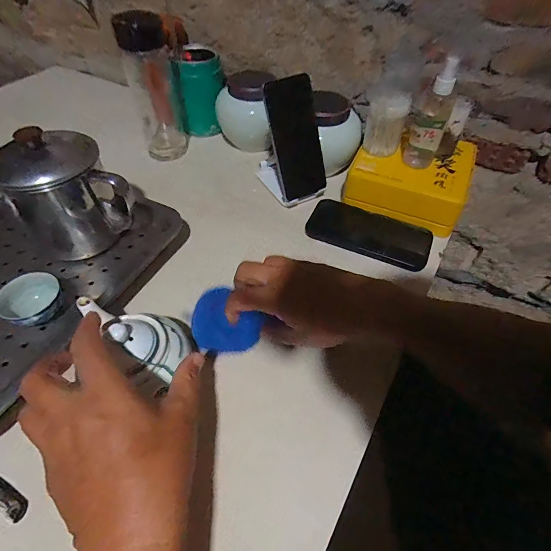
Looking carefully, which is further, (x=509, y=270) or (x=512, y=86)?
(x=509, y=270)

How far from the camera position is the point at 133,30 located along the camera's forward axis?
49.0 cm

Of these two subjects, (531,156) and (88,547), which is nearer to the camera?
(88,547)

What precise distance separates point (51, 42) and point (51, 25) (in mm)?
46

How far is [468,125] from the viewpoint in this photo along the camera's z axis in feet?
1.844

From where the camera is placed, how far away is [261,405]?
1.193ft

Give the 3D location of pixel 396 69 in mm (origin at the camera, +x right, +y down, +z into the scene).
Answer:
(189, -321, 554)

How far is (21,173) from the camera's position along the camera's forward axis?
371mm

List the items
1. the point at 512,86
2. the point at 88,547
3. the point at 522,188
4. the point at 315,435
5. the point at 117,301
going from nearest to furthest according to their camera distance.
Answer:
the point at 88,547 → the point at 315,435 → the point at 117,301 → the point at 512,86 → the point at 522,188

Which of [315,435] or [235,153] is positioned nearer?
[315,435]

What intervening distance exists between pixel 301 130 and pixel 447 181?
8.47 inches

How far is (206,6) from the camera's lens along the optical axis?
628 millimetres

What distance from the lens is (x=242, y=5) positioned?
580 millimetres

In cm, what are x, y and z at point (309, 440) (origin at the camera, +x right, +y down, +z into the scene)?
(3.3, 16.2, 34.9)

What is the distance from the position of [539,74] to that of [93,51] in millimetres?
871

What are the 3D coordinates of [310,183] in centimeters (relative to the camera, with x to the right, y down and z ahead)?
(5.2, -13.7, 53.2)

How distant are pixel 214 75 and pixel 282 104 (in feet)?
0.665

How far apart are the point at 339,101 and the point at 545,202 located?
14.81 inches

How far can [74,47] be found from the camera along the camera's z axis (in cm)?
81.7

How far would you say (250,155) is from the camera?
0.637 meters

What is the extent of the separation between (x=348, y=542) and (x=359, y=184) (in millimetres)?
461

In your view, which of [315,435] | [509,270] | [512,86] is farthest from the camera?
[509,270]

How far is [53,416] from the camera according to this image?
9.23 inches
